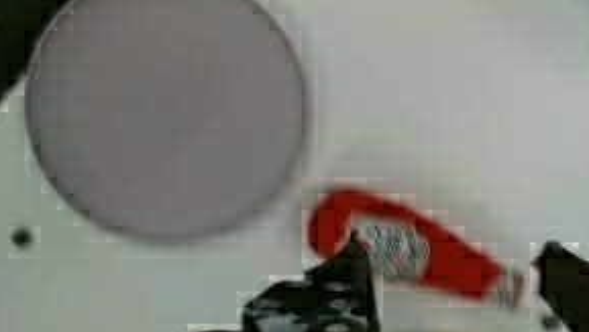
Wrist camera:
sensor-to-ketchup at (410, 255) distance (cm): 54.0
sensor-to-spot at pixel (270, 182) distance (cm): 56.2
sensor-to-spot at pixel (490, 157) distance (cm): 56.2
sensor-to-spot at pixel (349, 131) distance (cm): 56.3
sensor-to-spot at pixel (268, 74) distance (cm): 55.8
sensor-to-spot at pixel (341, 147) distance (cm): 56.3
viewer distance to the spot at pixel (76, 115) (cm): 54.6
